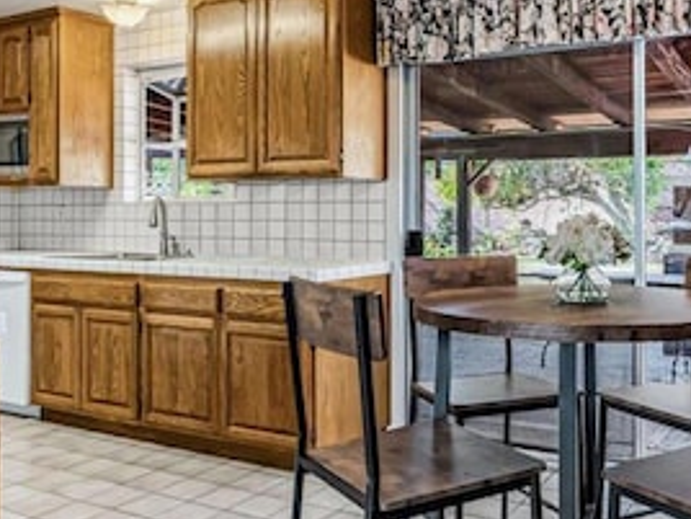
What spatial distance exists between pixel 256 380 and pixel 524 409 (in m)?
1.63

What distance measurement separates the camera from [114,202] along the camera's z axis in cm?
506

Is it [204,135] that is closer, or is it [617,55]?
[617,55]

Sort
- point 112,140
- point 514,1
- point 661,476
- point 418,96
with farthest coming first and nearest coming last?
point 112,140 > point 418,96 > point 514,1 > point 661,476

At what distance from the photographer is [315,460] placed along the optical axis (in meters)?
1.86

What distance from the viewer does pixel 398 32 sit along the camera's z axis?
3.68m

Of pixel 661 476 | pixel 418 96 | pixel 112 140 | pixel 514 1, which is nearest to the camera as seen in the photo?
pixel 661 476

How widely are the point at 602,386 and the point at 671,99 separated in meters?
1.41

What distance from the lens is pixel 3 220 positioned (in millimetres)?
5550

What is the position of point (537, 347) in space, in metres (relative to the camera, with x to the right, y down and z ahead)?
(1.03, 0.46, 4.09)

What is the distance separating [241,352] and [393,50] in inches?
62.4

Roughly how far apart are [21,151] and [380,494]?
4.00 meters

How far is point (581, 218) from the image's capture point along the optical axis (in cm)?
202

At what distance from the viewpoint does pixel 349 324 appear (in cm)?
158

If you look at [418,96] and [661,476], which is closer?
[661,476]

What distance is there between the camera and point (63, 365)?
4449 mm

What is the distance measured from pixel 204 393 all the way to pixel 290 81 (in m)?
1.53

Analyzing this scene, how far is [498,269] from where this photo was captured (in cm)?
277

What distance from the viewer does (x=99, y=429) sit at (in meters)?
4.42

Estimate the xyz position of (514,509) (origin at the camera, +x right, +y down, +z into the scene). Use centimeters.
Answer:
(68, 98, 309)

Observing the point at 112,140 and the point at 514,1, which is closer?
the point at 514,1

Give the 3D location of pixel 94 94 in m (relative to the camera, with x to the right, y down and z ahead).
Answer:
(-1.49, -1.01, 4.93)

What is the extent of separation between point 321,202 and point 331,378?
1038mm
